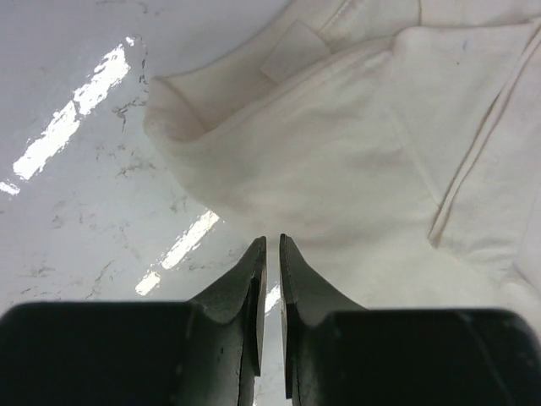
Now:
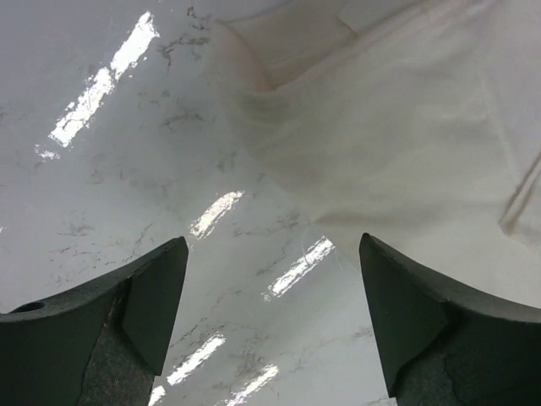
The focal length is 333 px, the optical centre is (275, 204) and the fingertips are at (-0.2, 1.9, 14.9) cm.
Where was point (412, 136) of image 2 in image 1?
[334, 167]
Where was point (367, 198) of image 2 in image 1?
[302, 224]
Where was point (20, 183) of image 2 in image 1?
out of view
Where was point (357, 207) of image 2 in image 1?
[296, 233]
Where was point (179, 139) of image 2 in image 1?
[135, 186]
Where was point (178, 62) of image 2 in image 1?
[132, 120]
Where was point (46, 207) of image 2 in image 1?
[7, 252]
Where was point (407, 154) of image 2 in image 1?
[332, 183]
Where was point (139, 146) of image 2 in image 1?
[98, 193]
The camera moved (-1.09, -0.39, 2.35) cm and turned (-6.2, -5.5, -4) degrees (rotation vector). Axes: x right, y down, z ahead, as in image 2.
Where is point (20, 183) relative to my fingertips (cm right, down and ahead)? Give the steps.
In image 1: out of view, so can't triangulate
Depth ≈ 14.7 cm
Right of the camera ≈ -11.4 cm
Down from the camera ≈ -1.0 cm
Offset = (right, down, depth) - fingertips = (-11.4, -1.0, 14.7) - (-0.2, 1.9, 14.9) = (-11.2, -2.9, -0.2) cm
Would closing now pinch that exact spot? no
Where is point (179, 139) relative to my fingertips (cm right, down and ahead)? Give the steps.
In image 1: (135, 186)
Lens distortion: small
Without the rotation = (135, 186) rotated by (6.2, 5.5, 4) degrees = (172, 142)
Shift in x = 172 - 179 = -7 px, too small to triangulate
Depth ≈ 15.3 cm
Right of the camera = (x - centre x) × depth / focal length = (179 - 275) × 15.3 / 333 = -4.4 cm
Down from the camera = (y - centre y) × depth / focal length = (139 - 204) × 15.3 / 333 = -3.0 cm
Offset = (right, down, depth) - fingertips = (-4.4, -3.0, 15.3) - (-0.2, 1.9, 14.9) = (-4.2, -4.9, 0.4) cm
Would closing now pinch that exact spot? no
